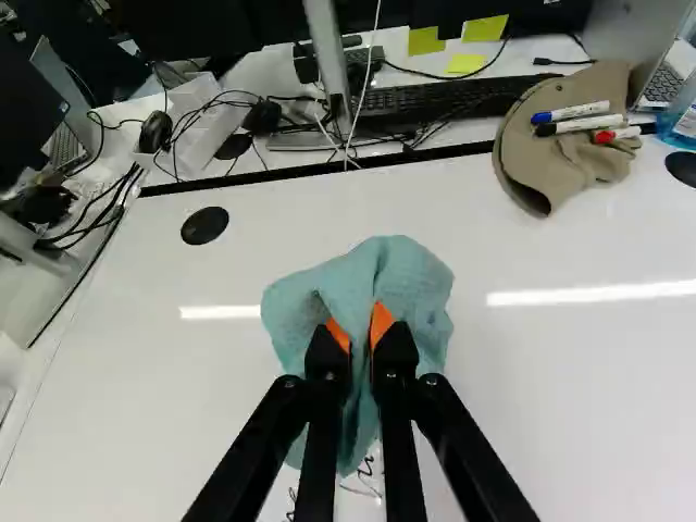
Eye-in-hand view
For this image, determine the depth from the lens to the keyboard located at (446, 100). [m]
0.510
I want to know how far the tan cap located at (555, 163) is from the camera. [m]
0.405
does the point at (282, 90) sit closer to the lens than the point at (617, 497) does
no
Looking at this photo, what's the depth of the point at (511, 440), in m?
0.258
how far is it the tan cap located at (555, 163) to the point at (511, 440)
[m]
0.403
